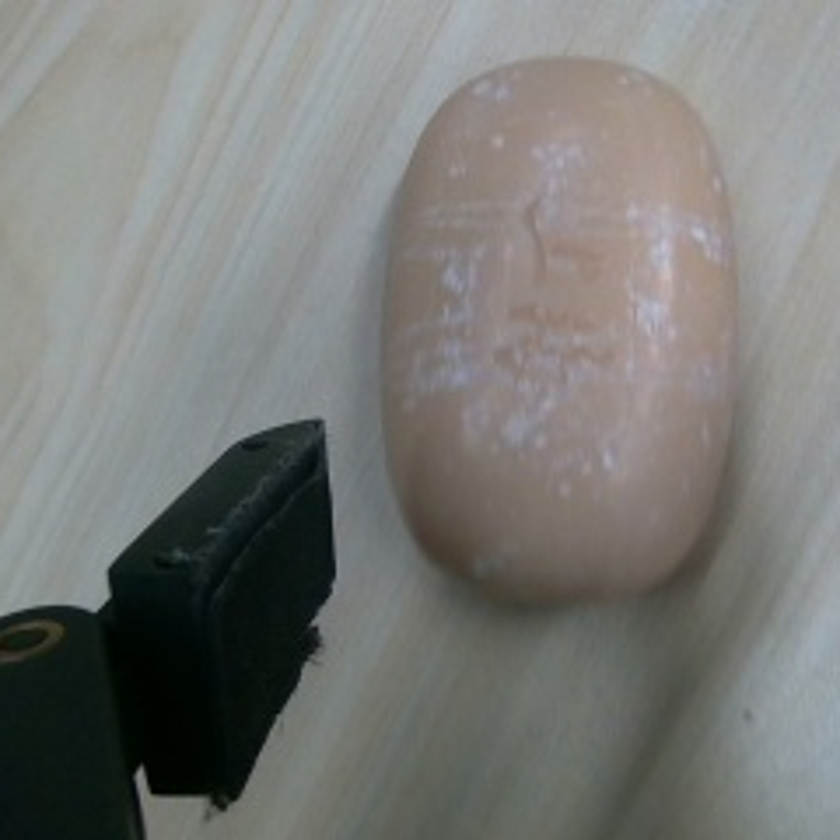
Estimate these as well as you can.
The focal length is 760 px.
### Please work out how wide the soap bar is. Answer in cm.
5.7

### Sanity check: how long is the soap bar really? Answer in cm.
8.9

